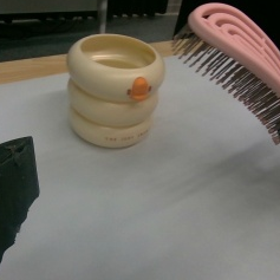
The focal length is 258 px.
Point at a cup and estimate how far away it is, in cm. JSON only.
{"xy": [115, 92], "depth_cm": 24.1}
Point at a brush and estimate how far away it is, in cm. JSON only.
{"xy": [245, 61], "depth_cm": 16.4}
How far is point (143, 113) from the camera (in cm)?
27.3
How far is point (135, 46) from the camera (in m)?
0.30
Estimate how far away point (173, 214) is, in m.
0.25
